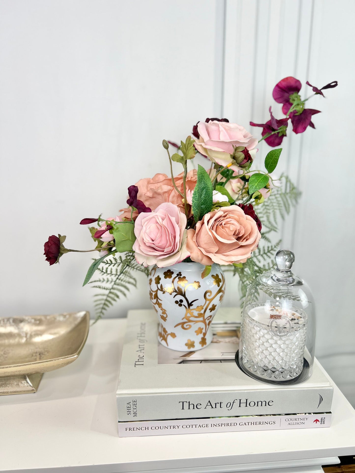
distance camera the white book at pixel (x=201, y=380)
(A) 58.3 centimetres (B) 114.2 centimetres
A
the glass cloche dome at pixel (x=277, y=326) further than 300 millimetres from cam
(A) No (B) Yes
B
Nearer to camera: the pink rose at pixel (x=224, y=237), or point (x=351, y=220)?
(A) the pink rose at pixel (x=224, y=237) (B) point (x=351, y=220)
A
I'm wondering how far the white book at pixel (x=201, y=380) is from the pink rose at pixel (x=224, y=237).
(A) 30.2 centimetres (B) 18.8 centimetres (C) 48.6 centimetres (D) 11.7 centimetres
B
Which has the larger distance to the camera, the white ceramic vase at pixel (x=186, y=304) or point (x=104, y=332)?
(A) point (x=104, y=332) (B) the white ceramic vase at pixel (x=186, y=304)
A
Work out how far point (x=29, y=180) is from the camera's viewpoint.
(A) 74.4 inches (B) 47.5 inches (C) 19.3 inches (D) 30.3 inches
D
